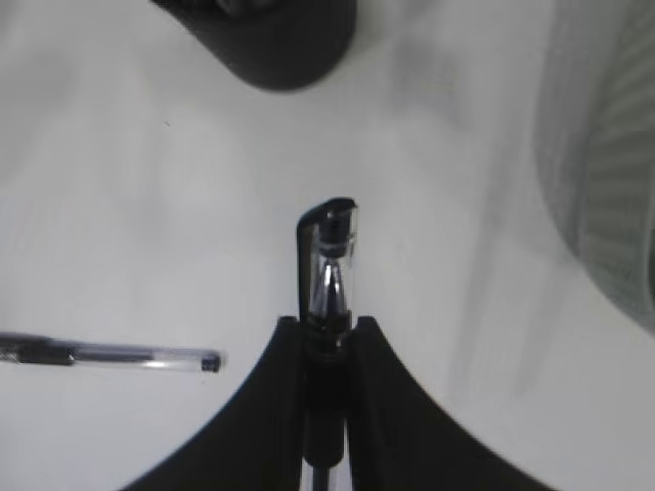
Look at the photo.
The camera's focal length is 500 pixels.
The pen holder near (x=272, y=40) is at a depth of 18.7 centimeters.
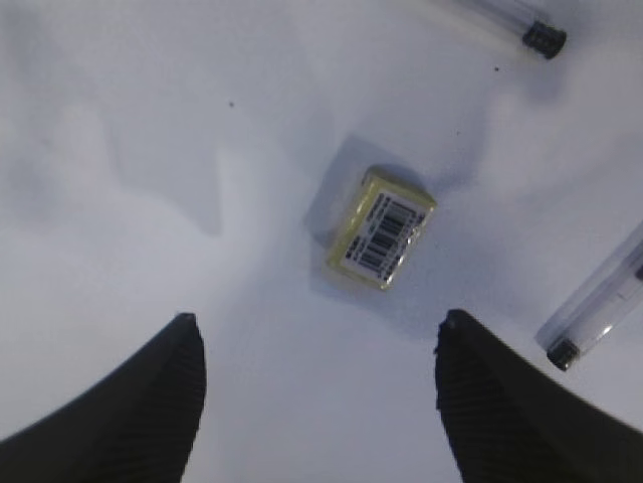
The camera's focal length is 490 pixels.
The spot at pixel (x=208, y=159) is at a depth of 15.1 centimeters.
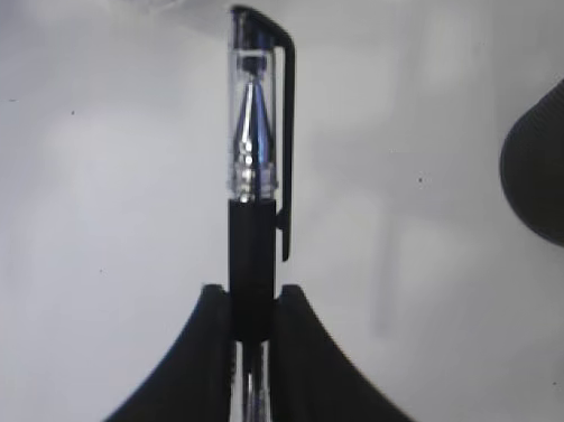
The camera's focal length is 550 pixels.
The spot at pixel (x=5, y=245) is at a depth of 31.3 centimeters.
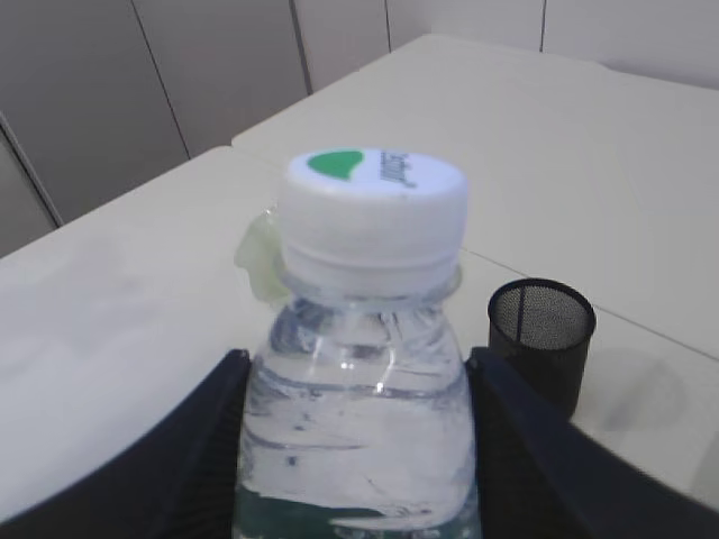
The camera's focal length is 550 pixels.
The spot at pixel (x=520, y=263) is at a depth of 65.9 centimeters.
